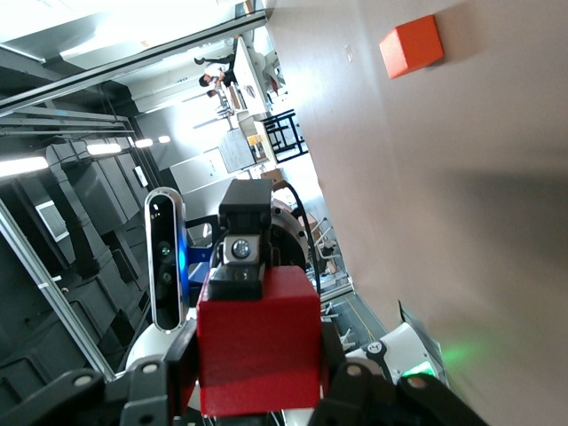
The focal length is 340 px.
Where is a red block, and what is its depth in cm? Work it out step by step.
Pixel: (261, 345)
Opposite edges: (198, 343), (320, 338)
Apparent span = sqrt((320 - 198)^2 + (343 - 338)^2) = 122 px
True span: about 5.0 cm
Distance = focal length * true span / apparent span = 340 * 5.0 / 122 = 13.9 cm
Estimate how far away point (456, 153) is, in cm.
44.3
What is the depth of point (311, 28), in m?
0.797
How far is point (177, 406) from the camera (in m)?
0.123
